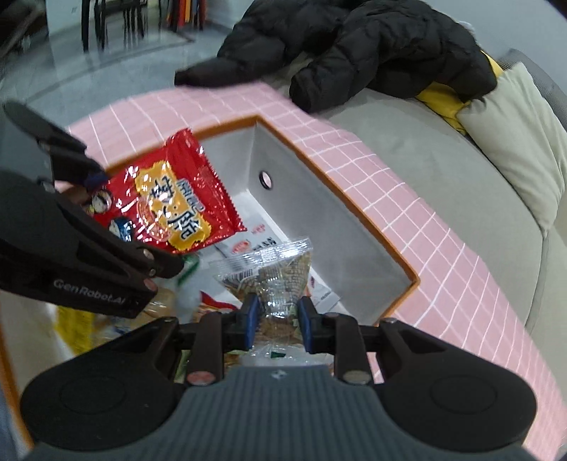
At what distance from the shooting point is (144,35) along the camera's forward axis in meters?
1.69

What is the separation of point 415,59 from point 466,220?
1.338 ft

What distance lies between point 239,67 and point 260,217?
1.178 ft

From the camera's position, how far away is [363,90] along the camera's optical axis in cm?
58.9

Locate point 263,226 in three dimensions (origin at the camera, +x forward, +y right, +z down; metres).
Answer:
(0.311, -0.020, -0.015)

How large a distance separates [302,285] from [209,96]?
1.466ft

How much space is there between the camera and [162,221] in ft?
0.52

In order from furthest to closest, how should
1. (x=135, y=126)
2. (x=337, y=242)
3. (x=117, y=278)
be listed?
1. (x=135, y=126)
2. (x=337, y=242)
3. (x=117, y=278)

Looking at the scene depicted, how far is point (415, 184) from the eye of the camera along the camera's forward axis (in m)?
0.43

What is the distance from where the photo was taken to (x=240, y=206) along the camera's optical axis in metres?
0.32

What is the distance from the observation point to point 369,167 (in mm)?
411

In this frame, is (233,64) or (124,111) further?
(233,64)

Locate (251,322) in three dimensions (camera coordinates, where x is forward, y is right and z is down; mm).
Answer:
(103, -11, 33)

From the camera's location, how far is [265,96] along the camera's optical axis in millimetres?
477

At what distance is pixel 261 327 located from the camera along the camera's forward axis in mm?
133

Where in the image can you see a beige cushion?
[517,135]

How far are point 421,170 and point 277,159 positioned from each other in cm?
34.2

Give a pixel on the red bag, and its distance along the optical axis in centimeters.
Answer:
[170,205], 16.0 centimeters

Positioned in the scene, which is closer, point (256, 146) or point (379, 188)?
point (256, 146)
